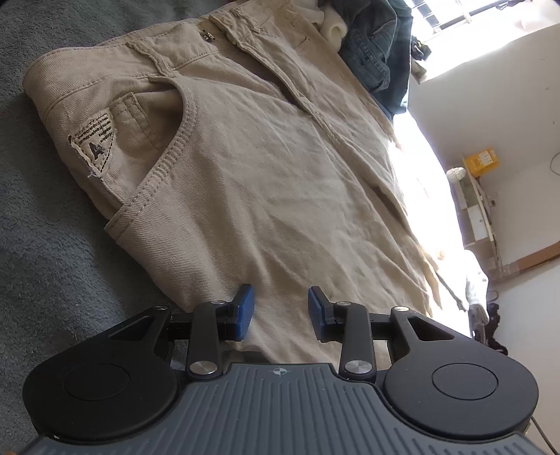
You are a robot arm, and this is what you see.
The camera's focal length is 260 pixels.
Does the labelled pocket located at (95, 143) or the spot at pixel (396, 269) sit farther from the camera?

spot at pixel (396, 269)

Is the spot at pixel (439, 121) nearer than 40 in to the camera or not?

no

Which one is closer up, the spot at pixel (428, 348) or the spot at pixel (91, 106)?

spot at pixel (428, 348)

